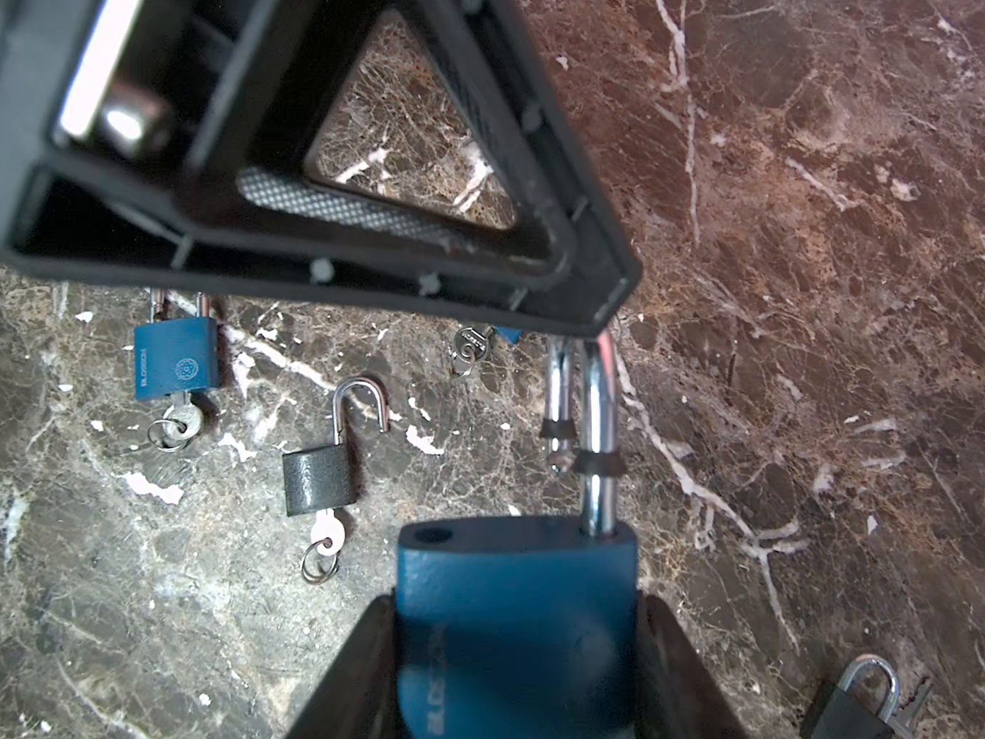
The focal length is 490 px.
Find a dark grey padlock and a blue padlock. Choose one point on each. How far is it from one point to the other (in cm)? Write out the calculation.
Dark grey padlock: at (321, 484), depth ≈ 23.3 cm
Blue padlock: at (175, 345), depth ≈ 24.1 cm
Difference across the image ≈ 9.8 cm
Depth difference = 24.1 - 23.3 = 0.8 cm
Distance = √(difference across the image² + depth difference²) = √(9.8² + 0.8²) = 9.8 cm
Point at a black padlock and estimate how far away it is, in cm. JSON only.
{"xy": [850, 735], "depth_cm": 22.2}
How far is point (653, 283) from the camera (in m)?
0.27
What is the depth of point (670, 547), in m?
0.24
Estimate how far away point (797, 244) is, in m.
0.27
